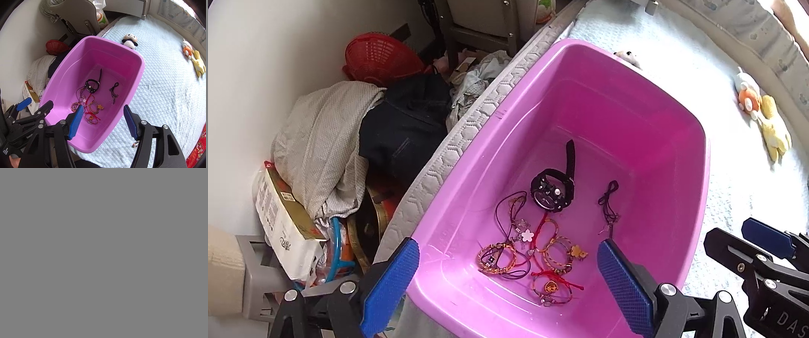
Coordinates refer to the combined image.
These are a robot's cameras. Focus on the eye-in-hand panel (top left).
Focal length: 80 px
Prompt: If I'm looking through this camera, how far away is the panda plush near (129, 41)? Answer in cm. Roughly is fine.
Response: about 39 cm

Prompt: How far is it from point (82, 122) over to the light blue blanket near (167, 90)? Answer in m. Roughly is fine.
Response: about 0.51 m

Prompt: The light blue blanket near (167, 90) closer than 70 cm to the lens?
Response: yes

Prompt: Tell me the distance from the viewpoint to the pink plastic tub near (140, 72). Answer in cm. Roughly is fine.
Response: about 20 cm

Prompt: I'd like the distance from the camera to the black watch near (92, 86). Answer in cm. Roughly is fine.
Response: about 40 cm

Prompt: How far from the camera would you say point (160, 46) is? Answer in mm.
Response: about 412 mm

